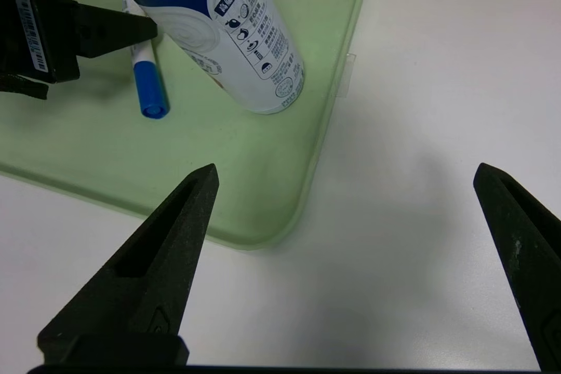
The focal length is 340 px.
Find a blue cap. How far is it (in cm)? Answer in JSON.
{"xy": [155, 109], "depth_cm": 23.1}
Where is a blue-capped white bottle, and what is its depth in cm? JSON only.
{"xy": [231, 32], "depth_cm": 14.1}
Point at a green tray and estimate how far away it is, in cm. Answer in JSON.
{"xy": [74, 143], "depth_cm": 25.4}
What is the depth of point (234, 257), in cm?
20.9
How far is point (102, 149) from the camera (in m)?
0.247
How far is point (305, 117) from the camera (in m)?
0.214
